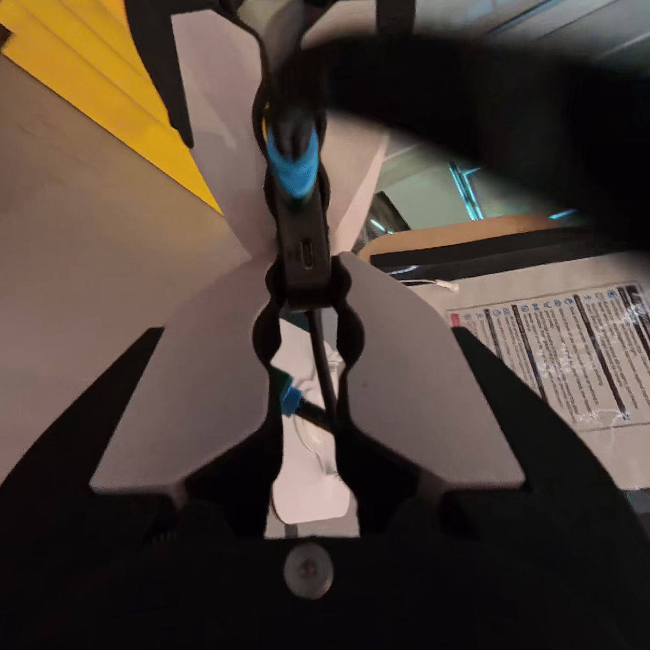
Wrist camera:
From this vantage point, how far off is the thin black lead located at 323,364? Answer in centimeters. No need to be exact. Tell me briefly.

16 cm.

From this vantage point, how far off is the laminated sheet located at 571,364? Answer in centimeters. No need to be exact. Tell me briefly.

39 cm.

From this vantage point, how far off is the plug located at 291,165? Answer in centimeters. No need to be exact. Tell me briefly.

10 cm.

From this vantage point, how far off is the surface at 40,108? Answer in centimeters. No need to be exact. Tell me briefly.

31 cm.

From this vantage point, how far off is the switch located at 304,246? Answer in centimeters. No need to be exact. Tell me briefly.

12 cm.

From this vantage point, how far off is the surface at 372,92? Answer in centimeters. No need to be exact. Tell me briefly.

6 cm.

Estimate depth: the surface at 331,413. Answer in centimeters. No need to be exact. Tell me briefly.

Roughly 17 cm.

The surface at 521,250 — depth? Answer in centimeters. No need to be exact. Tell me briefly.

The depth is 44 cm.

